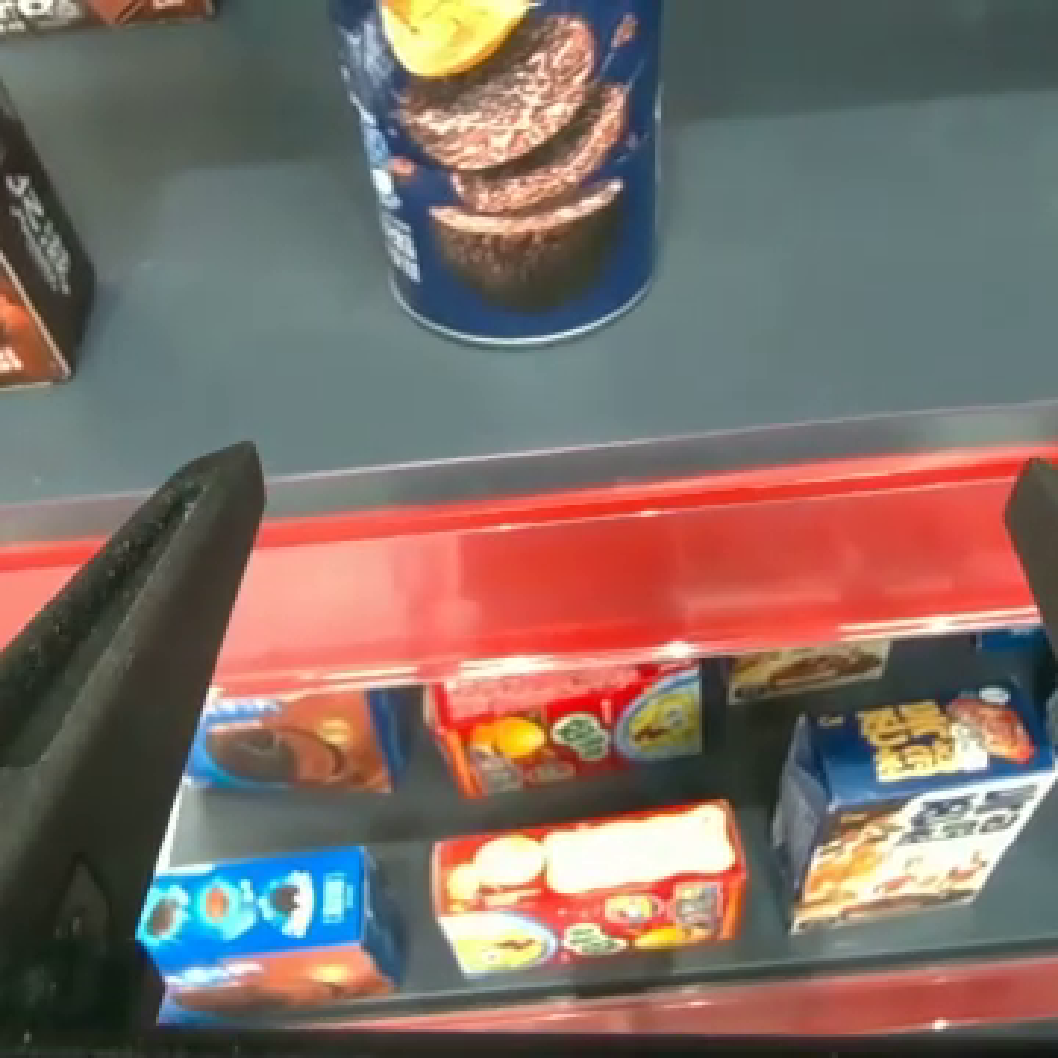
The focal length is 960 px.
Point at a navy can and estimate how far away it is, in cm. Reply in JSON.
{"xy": [504, 86], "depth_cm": 18.1}
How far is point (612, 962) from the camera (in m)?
0.52
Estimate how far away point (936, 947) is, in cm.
52.5
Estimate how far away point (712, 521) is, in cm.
20.2
